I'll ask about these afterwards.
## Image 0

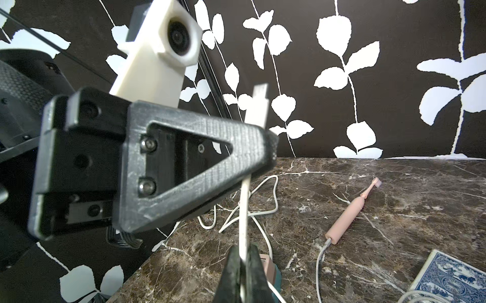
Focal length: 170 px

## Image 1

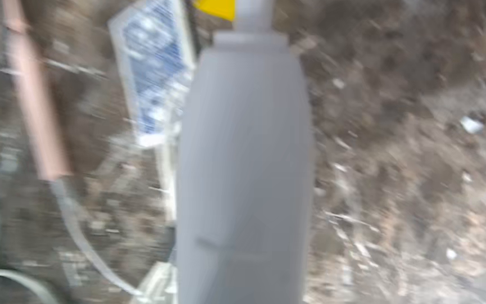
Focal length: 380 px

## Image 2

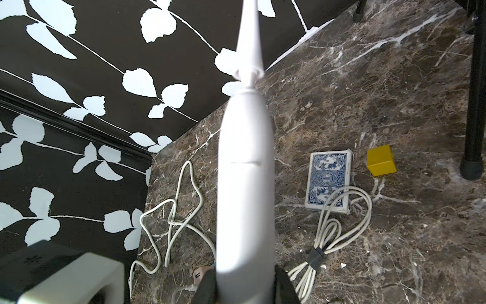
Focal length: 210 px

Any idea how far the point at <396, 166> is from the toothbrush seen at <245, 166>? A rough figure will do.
31 cm
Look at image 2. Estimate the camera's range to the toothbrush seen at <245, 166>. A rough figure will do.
7 cm
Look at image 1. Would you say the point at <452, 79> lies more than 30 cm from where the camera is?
nope
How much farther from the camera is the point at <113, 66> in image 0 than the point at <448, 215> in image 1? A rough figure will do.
32 cm
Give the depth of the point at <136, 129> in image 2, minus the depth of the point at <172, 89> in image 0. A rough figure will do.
64 cm
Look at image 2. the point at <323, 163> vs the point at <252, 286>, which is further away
the point at <323, 163>
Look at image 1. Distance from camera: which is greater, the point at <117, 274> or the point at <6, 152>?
the point at <6, 152>
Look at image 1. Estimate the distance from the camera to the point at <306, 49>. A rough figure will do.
23 cm
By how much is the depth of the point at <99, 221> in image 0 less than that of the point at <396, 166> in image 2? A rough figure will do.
20 cm
